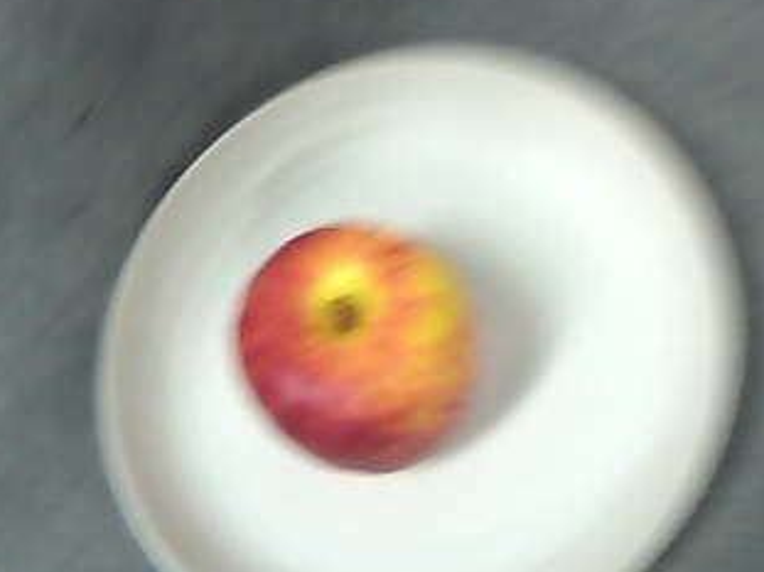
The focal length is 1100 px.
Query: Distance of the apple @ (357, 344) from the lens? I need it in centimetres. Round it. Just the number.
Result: 30
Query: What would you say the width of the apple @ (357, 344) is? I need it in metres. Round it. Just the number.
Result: 0.07
